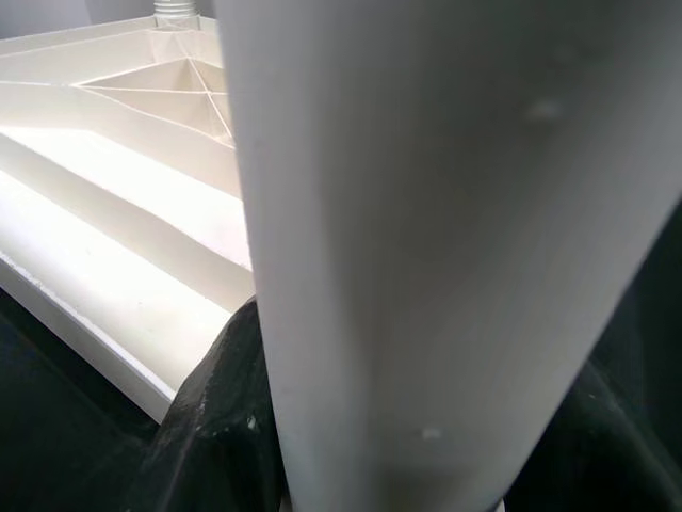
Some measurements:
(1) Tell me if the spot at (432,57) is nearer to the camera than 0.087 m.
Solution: Yes
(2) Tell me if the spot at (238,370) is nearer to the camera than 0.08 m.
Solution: Yes
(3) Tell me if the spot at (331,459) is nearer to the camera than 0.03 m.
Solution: No
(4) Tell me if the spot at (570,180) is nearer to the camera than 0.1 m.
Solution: Yes
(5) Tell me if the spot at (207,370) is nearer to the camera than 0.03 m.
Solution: No
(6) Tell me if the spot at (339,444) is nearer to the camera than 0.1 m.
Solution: Yes
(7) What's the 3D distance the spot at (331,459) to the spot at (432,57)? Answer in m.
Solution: Around 0.05 m
